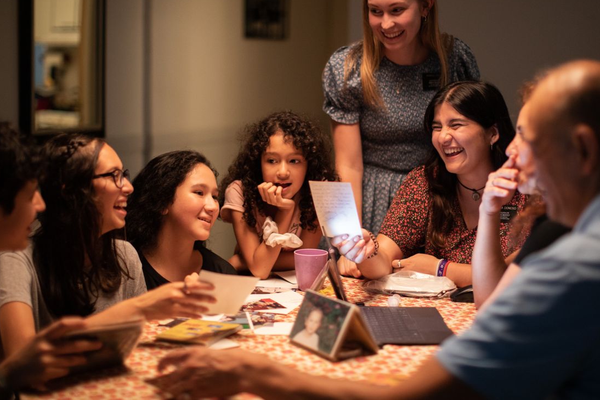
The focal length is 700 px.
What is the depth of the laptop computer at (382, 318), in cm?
187.0
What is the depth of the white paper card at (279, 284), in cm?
232.8
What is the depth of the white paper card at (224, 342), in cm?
171.3
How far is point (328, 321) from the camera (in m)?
1.66
